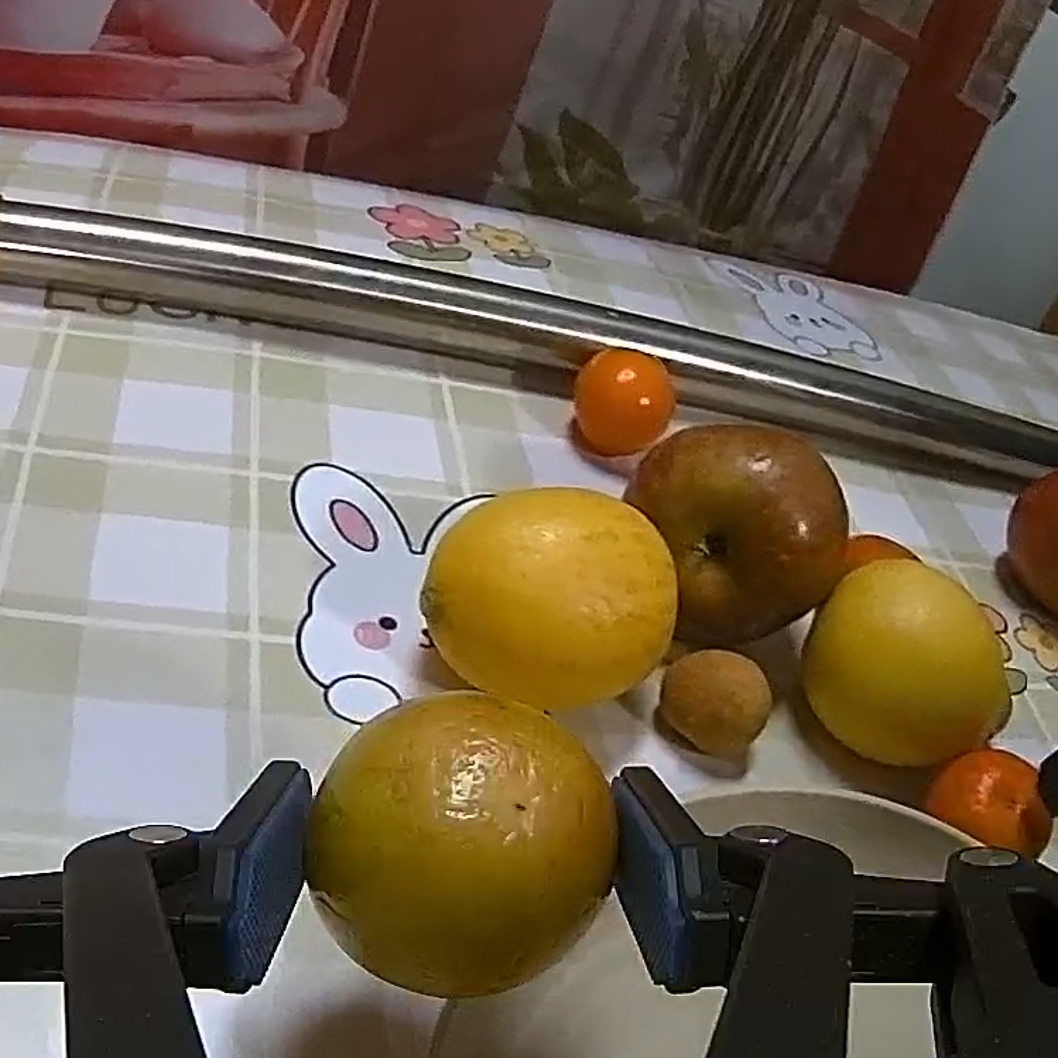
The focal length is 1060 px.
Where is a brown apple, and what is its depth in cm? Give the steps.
Pixel: (752, 510)
Opposite edges: (707, 424), (783, 626)
Size in the image = sqrt((783 - 707)^2 + (626 - 424)^2) = 216 px
Physical size ≈ 5.9 cm
Depth = focal length * physical size / size in the image = 1060 * 5.9 / 216 = 29.0 cm
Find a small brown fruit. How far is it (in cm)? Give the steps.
Pixel: (712, 695)
Opposite edges: (685, 739), (745, 655)
Size in the image = sqrt((745 - 685)^2 + (739 - 655)^2) = 103 px
Physical size ≈ 2.6 cm
Depth = focal length * physical size / size in the image = 1060 * 2.6 / 103 = 26.8 cm
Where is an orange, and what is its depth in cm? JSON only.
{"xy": [986, 791], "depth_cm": 25.0}
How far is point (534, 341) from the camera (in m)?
0.369
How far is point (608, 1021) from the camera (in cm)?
19.9
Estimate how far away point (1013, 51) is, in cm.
68.1
